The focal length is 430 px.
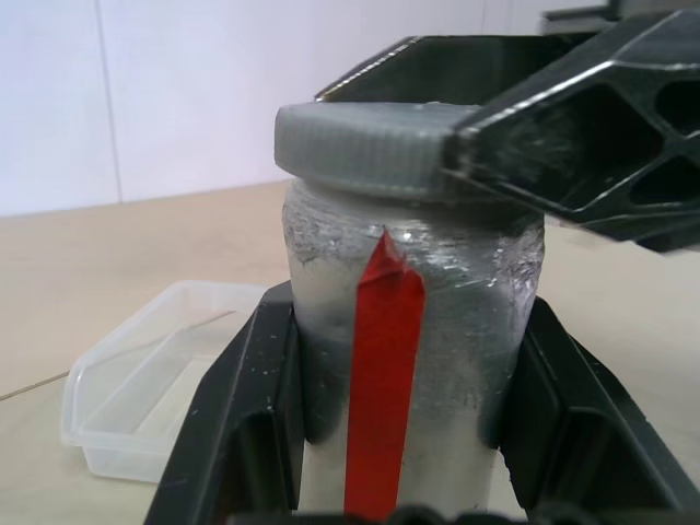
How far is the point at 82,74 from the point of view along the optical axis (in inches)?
19.57

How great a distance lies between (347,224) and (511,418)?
0.043 metres

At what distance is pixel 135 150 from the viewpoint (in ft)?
1.839

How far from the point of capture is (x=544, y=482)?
64 mm

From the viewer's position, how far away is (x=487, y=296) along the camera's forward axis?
0.196 feet

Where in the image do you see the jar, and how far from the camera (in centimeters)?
(458, 317), 6.0 centimeters

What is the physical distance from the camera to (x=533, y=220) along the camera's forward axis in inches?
2.40

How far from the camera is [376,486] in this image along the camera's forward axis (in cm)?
7.2

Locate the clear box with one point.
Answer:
[142,382]

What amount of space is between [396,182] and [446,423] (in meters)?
0.039

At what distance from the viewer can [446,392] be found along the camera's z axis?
0.066 metres

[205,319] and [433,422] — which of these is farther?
[205,319]

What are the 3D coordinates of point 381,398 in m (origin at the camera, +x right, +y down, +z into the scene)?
(0.005, 0.020, 0.065)

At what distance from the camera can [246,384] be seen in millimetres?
62

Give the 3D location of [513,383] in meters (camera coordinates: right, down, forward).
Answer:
(0.027, 0.020, 0.071)

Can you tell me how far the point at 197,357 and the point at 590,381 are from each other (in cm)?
23.9

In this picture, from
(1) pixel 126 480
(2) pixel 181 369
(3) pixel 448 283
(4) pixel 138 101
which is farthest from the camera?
(4) pixel 138 101

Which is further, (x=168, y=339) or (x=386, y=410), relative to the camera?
(x=168, y=339)

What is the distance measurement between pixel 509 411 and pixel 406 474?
20 millimetres
